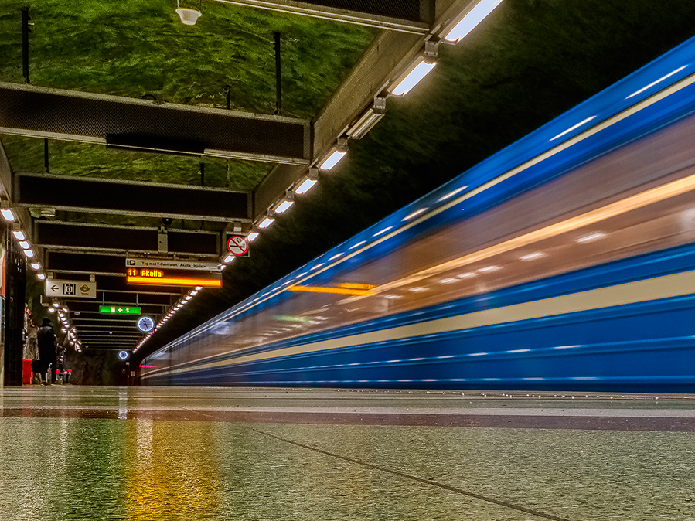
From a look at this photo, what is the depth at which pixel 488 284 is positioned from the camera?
708cm

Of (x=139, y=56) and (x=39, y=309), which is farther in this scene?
(x=39, y=309)

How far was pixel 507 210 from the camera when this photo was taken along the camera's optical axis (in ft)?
22.3

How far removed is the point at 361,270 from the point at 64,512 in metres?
9.54

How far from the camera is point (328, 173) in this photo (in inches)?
562

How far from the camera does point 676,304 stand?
4765mm

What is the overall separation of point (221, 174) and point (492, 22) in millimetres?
9598

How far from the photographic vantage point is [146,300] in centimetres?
3862

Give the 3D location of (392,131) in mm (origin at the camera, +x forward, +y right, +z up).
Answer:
(11512, 674, 1931)

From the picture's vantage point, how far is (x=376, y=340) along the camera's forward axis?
9.98 meters

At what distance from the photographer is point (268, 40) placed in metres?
10.2

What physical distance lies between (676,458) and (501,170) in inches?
217

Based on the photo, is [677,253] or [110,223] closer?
[677,253]

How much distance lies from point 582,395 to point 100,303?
36578mm

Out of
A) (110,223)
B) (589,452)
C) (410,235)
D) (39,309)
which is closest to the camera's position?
(589,452)

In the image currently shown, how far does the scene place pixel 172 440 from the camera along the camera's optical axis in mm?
2165

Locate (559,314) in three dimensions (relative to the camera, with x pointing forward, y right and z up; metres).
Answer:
(5.96, 1.65, -0.42)

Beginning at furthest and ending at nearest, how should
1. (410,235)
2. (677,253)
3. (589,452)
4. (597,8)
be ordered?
(410,235) → (597,8) → (677,253) → (589,452)

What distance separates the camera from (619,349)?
5.26 meters

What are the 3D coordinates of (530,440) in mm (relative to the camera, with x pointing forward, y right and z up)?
(2135, 506, -495)

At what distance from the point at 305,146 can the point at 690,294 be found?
8.31 metres

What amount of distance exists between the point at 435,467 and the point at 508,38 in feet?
24.3

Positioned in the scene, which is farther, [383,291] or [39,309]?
[39,309]
